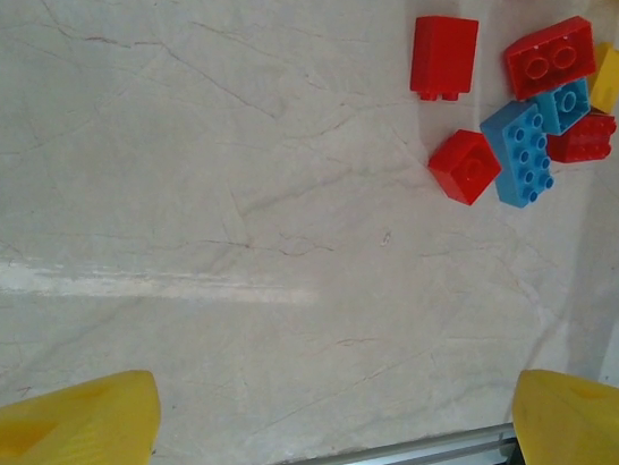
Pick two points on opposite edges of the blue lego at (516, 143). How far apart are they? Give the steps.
True size: about 6.8 cm
Edge pixels: (506, 104), (532, 202)
Size in the image = sqrt((532 - 506)^2 + (202 - 104)^2) = 101 px
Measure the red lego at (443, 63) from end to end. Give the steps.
True size: about 4.0 cm
Edge pixels: (441, 97), (447, 17)
Size in the image = sqrt((447 - 441)^2 + (97 - 17)^2) = 80 px
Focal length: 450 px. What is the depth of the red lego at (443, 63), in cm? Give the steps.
Depth = focal length * true size / size in the image = 450 * 4.0 / 80 = 22.5 cm
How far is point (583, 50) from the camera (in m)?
0.273
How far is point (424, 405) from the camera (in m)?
0.352
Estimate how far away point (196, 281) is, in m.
0.226
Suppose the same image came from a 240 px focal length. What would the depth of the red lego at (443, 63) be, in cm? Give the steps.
Depth = focal length * true size / size in the image = 240 * 4.0 / 80 = 12.0 cm
